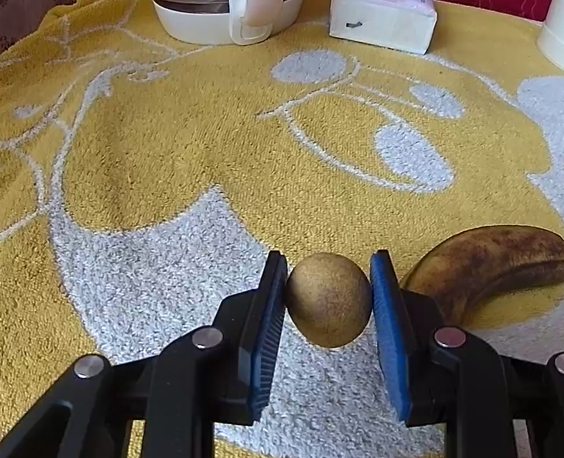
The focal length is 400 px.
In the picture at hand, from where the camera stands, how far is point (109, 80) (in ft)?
0.818

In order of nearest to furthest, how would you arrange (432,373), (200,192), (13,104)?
(432,373) < (200,192) < (13,104)

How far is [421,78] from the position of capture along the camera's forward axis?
0.274 meters

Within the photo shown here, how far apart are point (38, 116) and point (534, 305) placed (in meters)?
0.317

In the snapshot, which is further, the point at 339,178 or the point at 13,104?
the point at 13,104

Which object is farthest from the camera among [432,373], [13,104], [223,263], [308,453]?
[13,104]

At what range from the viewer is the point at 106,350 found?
0.144 m

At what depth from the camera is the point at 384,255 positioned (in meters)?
0.118

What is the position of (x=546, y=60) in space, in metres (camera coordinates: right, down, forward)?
(0.282, -0.171, 0.325)

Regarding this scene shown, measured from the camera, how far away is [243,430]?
0.423 ft

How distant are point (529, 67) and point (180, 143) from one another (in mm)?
330

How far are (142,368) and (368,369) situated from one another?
90 mm

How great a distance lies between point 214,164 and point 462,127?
15.8 cm

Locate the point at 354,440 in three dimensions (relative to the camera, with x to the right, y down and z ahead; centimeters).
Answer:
(2.3, 7.7, 12.7)

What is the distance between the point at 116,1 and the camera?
31.9 cm

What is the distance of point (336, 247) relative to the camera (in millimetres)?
182

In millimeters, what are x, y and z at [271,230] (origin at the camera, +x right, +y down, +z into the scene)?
(-5, 1, 187)

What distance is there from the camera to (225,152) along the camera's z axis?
0.712 ft

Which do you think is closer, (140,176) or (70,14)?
(140,176)

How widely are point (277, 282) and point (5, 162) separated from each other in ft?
0.672

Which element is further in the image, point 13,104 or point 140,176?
point 13,104

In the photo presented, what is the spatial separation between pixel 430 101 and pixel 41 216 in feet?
0.821

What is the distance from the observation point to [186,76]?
267mm
